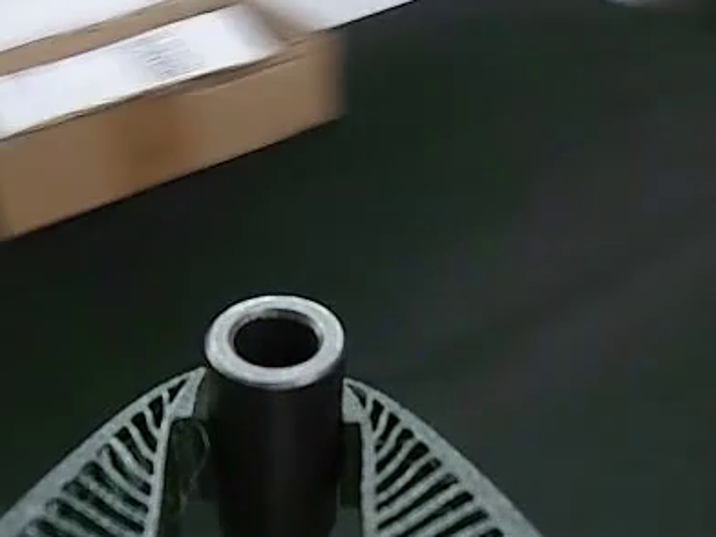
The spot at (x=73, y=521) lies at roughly 10cm from the camera.
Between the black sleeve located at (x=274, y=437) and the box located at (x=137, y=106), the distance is 32cm.
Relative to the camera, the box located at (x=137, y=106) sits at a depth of 40cm.
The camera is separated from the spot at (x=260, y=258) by 37cm.
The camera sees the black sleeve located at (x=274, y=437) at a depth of 11cm.
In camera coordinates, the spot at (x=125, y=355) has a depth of 32cm.
